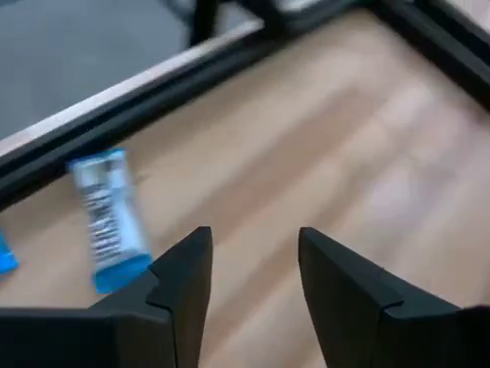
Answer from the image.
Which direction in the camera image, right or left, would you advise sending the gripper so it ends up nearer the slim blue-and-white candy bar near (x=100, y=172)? left
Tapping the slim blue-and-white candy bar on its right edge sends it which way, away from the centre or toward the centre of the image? away from the centre
